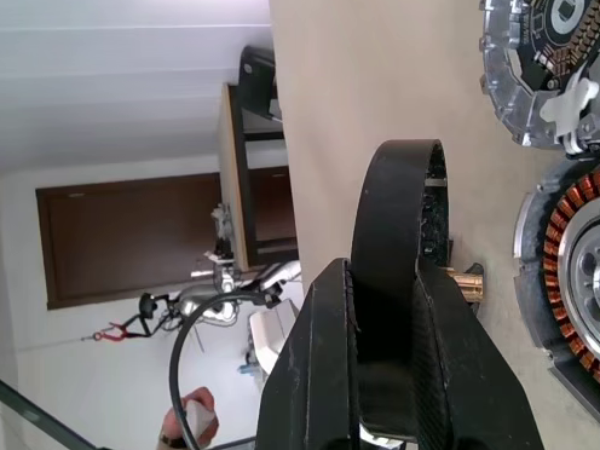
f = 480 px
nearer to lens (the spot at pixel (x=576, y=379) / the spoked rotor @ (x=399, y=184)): The spoked rotor @ (x=399, y=184).
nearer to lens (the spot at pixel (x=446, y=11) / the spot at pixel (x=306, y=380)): The spot at pixel (x=306, y=380).
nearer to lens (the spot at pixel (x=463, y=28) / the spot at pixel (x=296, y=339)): The spot at pixel (x=296, y=339).
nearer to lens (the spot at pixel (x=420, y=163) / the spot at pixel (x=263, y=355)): The spot at pixel (x=420, y=163).
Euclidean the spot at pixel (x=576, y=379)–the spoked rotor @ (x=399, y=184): 11.8 cm.
